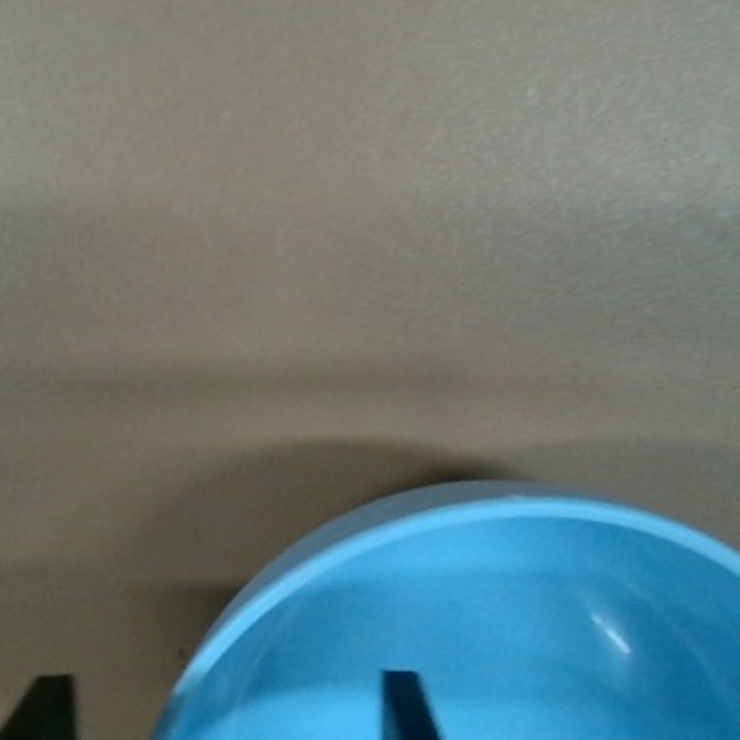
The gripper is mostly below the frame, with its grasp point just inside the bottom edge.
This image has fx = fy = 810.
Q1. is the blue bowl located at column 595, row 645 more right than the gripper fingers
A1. yes

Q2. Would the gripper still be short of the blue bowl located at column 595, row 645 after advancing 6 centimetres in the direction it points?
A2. no

